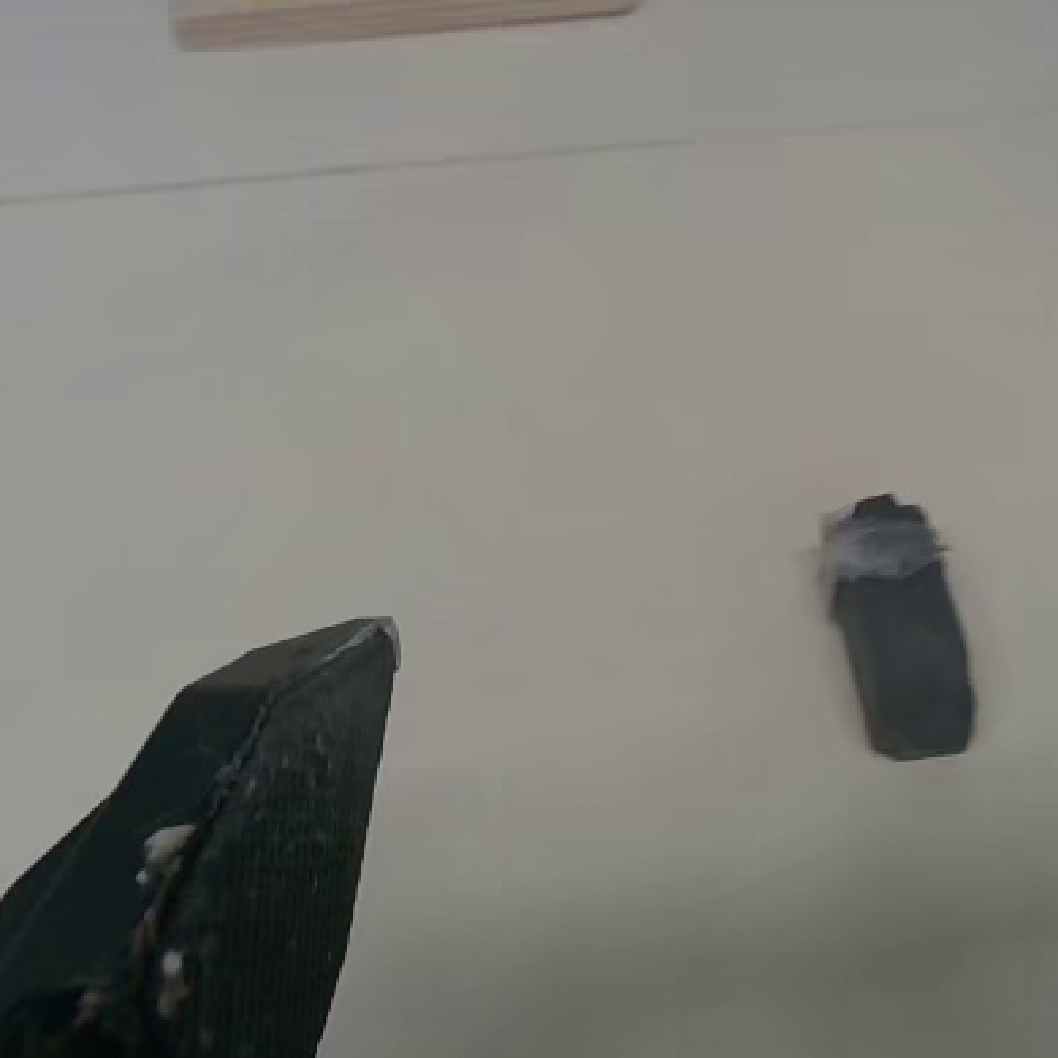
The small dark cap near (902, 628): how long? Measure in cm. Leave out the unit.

4.2

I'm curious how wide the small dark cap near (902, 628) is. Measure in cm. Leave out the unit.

1.8

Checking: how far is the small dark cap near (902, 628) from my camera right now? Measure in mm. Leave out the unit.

157

